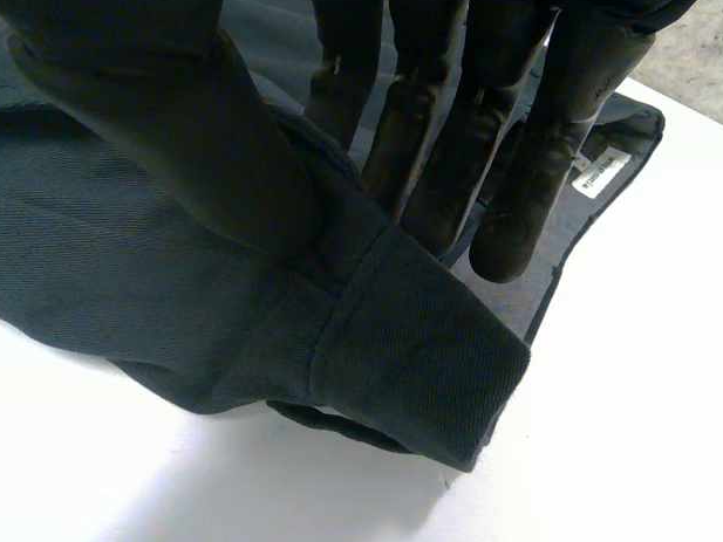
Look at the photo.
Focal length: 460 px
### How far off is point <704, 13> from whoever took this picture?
Roughly 21 inches from the viewpoint.

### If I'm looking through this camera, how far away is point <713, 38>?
About 21 inches from the camera.

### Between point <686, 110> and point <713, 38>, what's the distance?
Approximately 3 inches.

